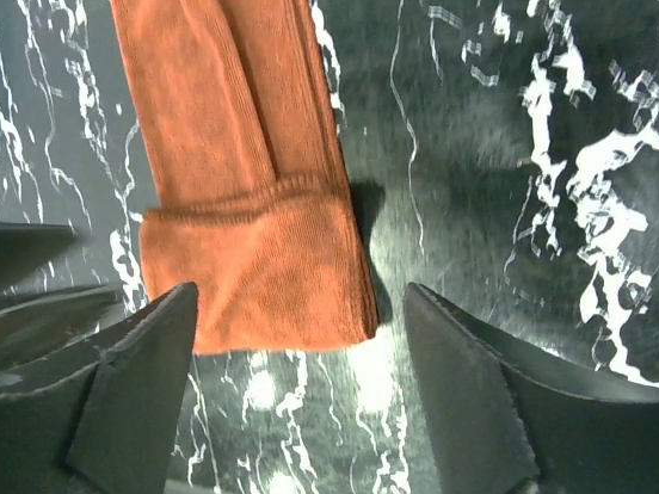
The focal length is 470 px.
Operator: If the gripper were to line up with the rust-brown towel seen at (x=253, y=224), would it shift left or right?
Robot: Left
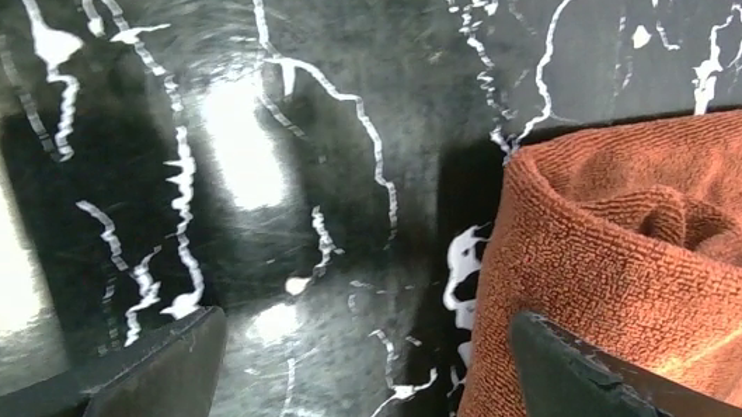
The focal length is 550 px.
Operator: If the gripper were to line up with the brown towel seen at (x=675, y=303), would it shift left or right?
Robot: Right
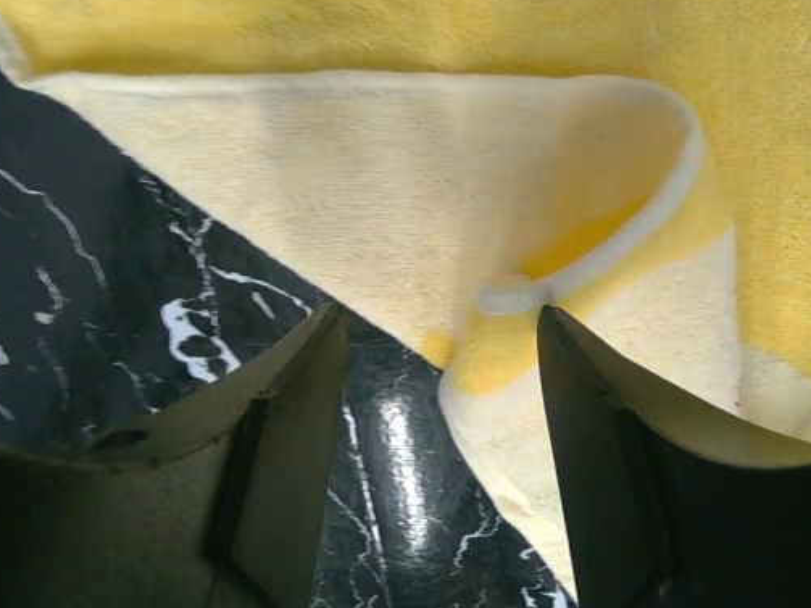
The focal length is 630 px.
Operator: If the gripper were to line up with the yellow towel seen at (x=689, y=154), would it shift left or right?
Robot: Right
